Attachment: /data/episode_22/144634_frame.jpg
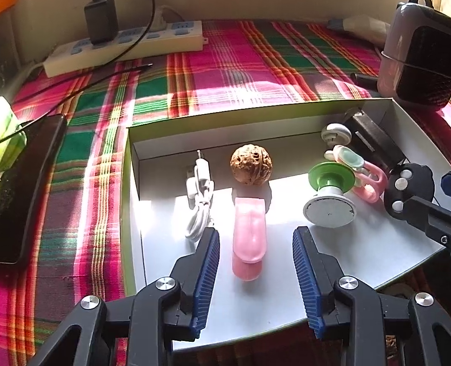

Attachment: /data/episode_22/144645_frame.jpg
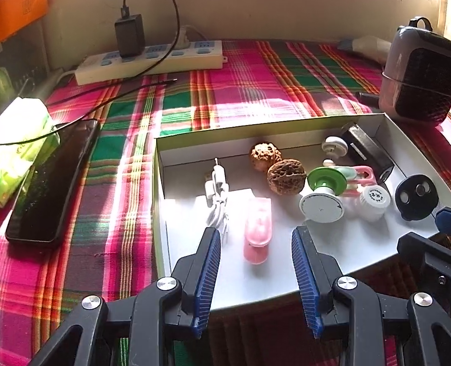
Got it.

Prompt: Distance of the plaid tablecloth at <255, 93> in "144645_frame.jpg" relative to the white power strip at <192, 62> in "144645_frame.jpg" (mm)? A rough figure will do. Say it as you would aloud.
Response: One hundred twenty-five millimetres

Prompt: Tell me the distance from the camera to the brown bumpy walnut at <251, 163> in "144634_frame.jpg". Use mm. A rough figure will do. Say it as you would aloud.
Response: One hundred sixty-nine millimetres

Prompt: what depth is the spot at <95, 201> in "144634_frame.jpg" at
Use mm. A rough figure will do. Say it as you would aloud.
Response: One hundred eighty-one millimetres

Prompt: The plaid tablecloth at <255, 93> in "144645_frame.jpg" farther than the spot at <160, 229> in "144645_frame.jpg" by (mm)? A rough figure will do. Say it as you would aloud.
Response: One hundred forty-four millimetres

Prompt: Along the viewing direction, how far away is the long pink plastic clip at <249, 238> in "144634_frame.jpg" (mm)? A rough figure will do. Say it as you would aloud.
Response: One hundred thirty-four millimetres

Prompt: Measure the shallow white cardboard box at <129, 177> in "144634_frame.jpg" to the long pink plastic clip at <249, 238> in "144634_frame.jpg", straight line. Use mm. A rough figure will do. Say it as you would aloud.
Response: Eighty-eight millimetres

